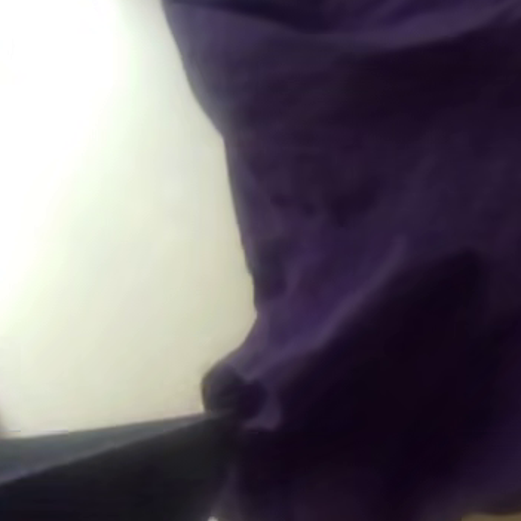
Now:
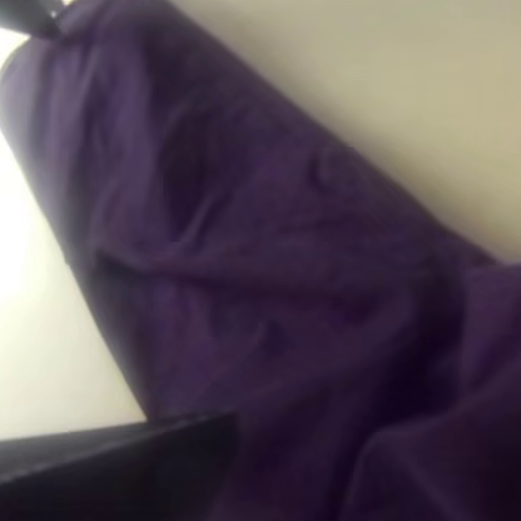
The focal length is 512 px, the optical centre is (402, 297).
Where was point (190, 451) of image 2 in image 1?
on the gripper
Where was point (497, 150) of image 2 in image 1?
out of view
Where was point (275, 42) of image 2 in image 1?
out of view
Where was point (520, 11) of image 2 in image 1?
out of view
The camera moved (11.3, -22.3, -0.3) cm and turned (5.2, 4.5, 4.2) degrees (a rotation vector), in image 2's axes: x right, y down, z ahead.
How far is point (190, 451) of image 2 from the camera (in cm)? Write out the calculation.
Match in image 1: it moves with the camera, so can't triangulate
Depth ≈ 8.3 cm
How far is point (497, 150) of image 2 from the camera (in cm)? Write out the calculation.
Match in image 1: out of view, so can't triangulate
Depth ≈ 28.3 cm
